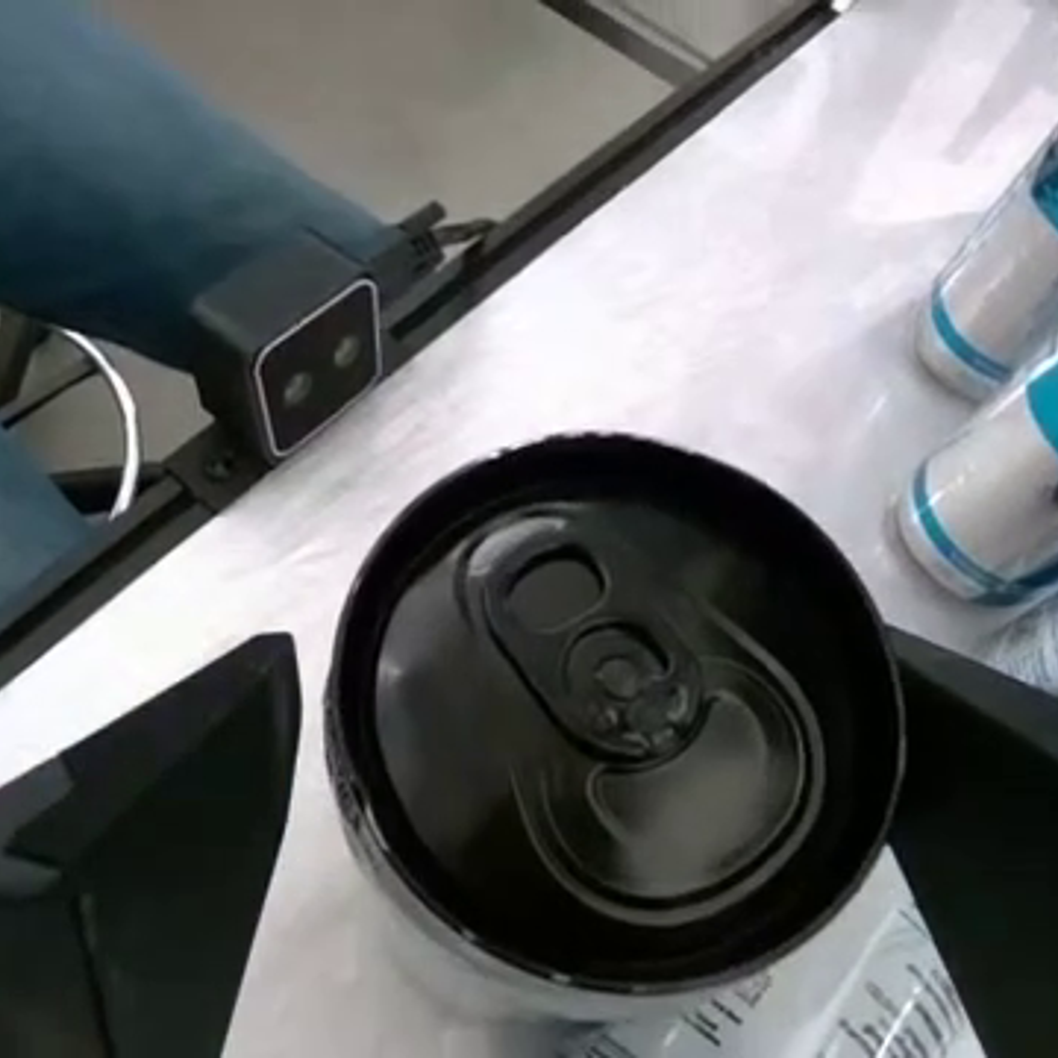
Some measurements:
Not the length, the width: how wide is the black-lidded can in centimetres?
5.5 centimeters or so.

